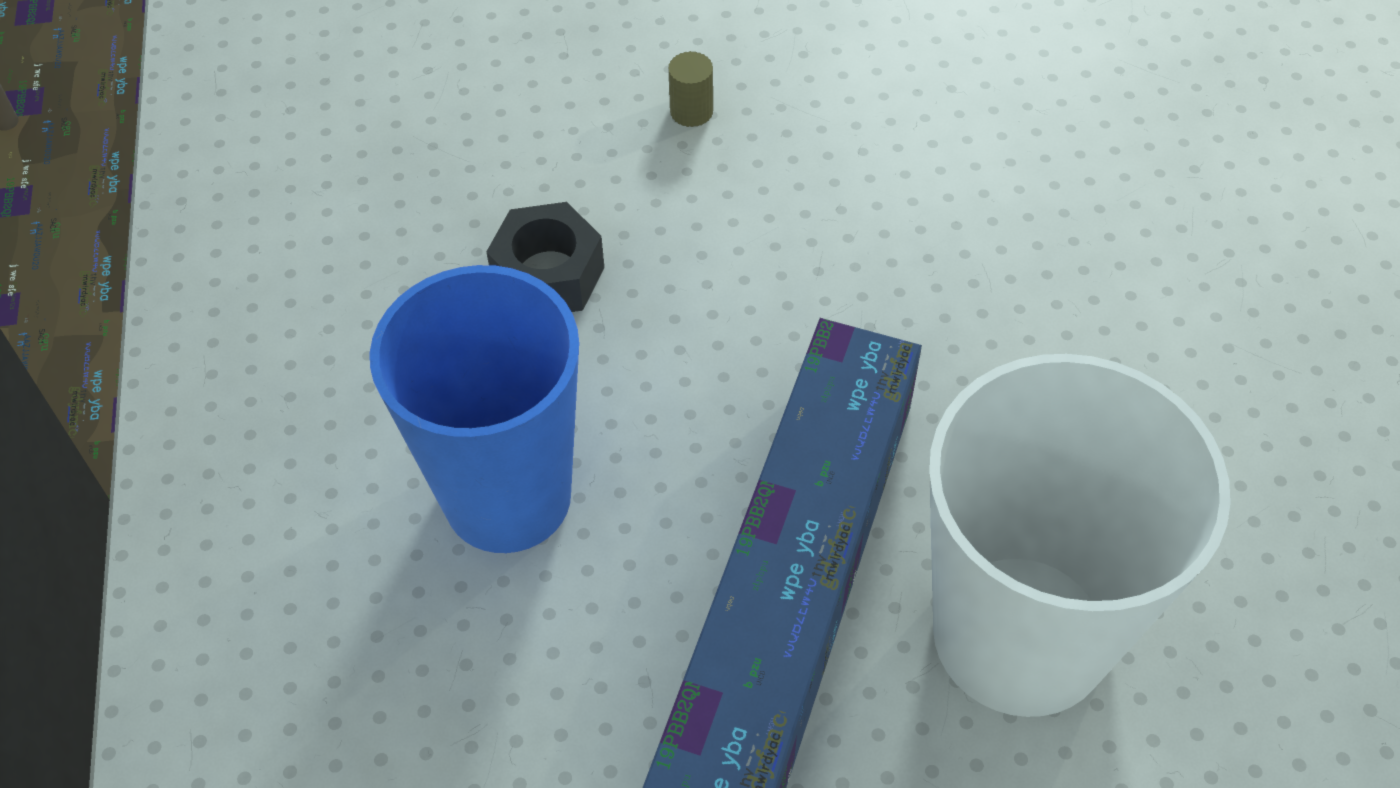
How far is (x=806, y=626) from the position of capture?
1.652 feet

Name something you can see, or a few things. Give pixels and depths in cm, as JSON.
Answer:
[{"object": "cap", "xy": [691, 89], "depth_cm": 65.7}]

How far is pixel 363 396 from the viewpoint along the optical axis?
1.978 ft

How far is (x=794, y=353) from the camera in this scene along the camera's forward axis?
611 mm

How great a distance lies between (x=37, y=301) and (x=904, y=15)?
138.4 cm

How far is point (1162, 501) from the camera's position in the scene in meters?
0.493

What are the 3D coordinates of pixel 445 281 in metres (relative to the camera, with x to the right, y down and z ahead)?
(-0.082, -0.036, 0.517)

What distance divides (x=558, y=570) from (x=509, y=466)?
0.227 feet

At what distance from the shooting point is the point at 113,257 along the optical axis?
1846 millimetres

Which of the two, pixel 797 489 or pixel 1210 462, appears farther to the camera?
pixel 797 489

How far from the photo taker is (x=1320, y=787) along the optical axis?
0.516 meters

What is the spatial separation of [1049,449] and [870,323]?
0.125 m

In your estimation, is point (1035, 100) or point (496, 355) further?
point (1035, 100)

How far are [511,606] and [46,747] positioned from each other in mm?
896

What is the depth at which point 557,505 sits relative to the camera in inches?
21.83

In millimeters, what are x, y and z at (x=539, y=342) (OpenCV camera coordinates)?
(-53, -17, 534)

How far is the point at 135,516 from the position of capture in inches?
22.66

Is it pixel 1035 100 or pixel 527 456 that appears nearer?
pixel 527 456
